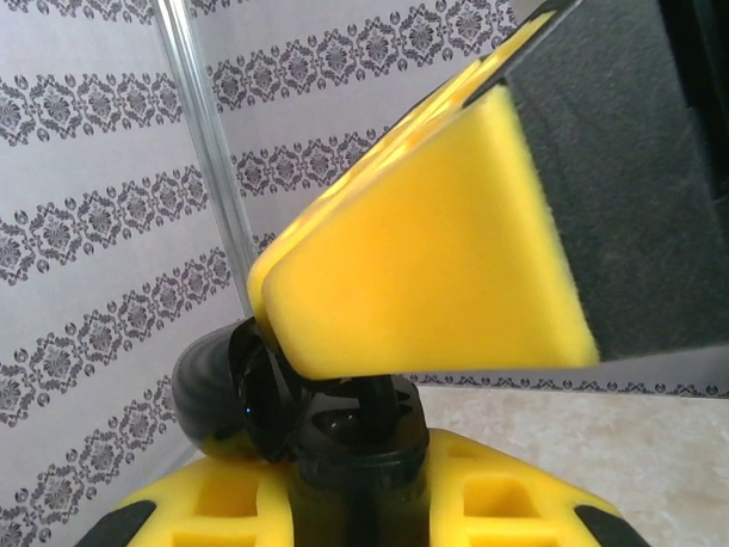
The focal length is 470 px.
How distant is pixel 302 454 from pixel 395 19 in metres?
0.634

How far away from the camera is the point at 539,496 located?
63 mm

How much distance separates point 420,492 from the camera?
0.062 metres

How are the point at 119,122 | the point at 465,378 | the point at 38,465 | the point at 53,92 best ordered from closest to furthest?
the point at 38,465 → the point at 53,92 → the point at 119,122 → the point at 465,378

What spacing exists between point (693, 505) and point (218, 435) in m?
0.529

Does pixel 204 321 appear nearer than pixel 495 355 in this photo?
No

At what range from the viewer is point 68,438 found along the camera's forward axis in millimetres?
525

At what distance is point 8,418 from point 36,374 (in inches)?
1.94

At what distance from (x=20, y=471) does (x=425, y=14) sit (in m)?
0.687

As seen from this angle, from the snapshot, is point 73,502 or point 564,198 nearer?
point 564,198

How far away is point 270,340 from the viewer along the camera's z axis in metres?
0.072

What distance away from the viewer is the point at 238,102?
712 mm

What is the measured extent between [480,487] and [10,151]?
23.45 inches

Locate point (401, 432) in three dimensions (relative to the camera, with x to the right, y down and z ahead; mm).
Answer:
(5, 23, 67)

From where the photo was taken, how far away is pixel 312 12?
62.5cm

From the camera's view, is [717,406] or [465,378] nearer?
[717,406]

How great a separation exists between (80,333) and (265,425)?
1.909ft

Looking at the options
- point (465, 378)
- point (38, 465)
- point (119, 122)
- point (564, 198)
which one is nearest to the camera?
point (564, 198)

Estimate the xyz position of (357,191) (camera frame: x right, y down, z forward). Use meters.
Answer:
(-0.001, -0.010, 0.057)

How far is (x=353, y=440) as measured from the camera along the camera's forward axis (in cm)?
6.4

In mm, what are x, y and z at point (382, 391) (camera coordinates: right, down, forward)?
(3, 17, 68)

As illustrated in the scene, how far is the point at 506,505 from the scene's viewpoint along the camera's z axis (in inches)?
2.69

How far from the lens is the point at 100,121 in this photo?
0.588 meters
